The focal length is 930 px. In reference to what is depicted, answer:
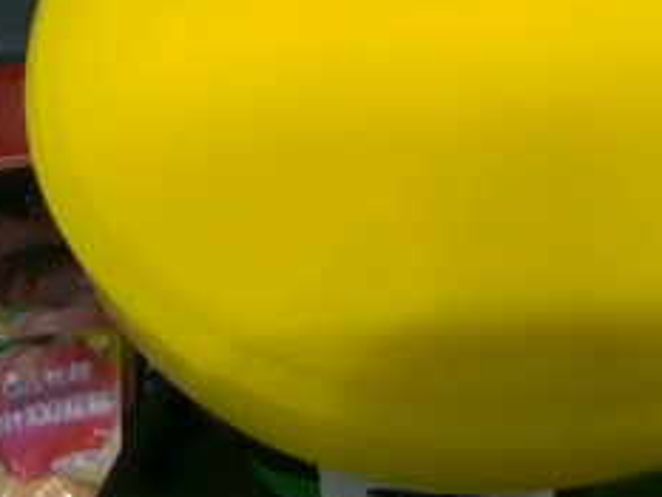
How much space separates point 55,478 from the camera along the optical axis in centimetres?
67.5

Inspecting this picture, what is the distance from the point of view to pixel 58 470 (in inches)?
26.63

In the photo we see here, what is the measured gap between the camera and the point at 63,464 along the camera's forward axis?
2.225ft

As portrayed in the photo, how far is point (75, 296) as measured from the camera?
774 mm

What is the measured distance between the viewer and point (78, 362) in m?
0.715

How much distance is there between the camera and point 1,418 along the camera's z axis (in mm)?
696
